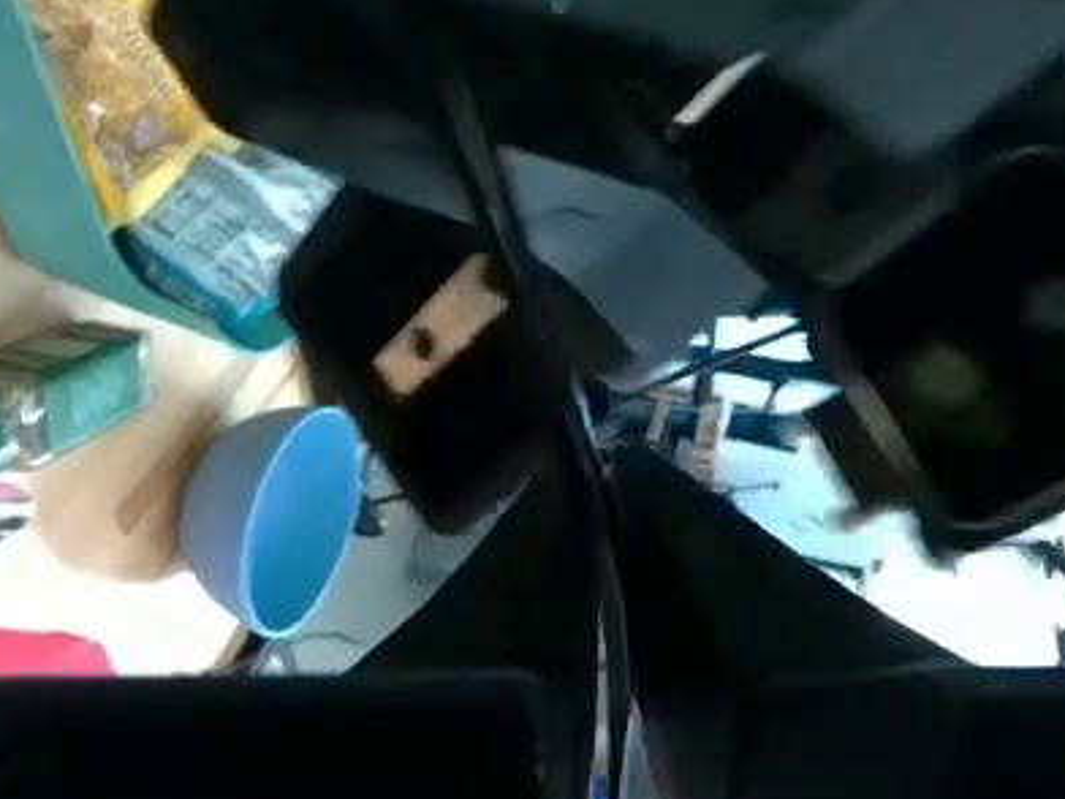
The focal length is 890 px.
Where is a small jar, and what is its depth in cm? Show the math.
Position in the image: (47, 392)
Opposite edges: (8, 348), (50, 460)
Size in pixels = sqrt((50 - 8)**2 + (460 - 348)**2) = 120 px
Physical size ~ 5.3 cm
Distance = focal length * physical size / size in pixels = 890 * 5.3 / 120 = 39.3 cm
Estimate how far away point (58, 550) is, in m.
0.463
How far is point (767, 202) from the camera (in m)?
0.126
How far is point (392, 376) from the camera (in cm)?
15.6
